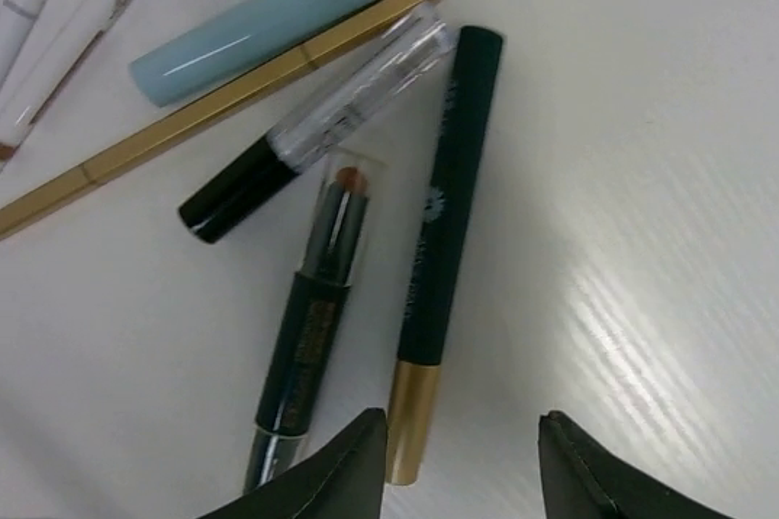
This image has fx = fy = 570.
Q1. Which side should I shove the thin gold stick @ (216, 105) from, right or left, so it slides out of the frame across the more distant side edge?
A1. left

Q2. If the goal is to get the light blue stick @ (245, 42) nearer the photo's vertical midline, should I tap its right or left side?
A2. left

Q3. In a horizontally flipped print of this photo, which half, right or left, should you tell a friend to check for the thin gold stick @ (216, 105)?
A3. right

